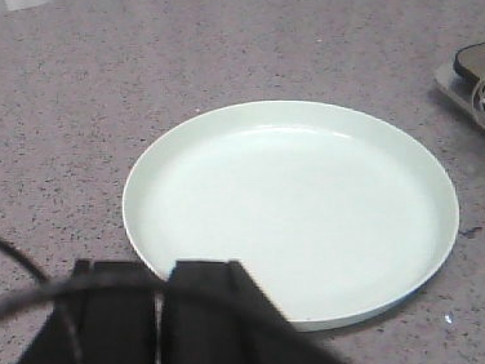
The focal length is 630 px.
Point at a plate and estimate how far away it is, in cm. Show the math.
Location: (332, 205)
Edge pixels: (144, 151), (443, 261)
Size in pixels = √((443 - 144)² + (261 - 151)²) = 319 px
True size ≈ 18.0 cm
Distance = focal length · true size / size in pixels = 630 · 18.0 / 319 = 35.5 cm
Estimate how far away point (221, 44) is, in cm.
54.1
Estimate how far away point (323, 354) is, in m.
0.08
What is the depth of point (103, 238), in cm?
37.1
